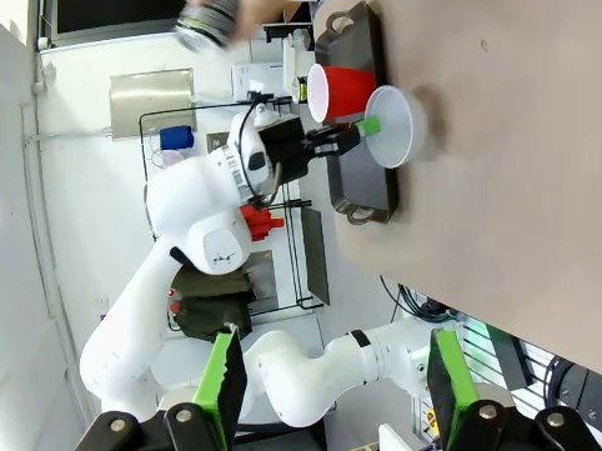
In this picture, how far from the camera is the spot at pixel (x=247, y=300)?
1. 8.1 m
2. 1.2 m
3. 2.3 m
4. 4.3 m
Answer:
4.
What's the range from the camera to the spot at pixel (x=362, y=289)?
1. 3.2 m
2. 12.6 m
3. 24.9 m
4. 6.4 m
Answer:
1.
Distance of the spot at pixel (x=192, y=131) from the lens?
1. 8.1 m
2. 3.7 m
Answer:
2.
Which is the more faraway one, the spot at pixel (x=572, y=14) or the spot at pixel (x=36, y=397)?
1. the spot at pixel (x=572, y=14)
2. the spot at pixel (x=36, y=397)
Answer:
2.
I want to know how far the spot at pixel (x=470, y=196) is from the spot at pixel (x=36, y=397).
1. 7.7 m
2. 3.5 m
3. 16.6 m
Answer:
2.
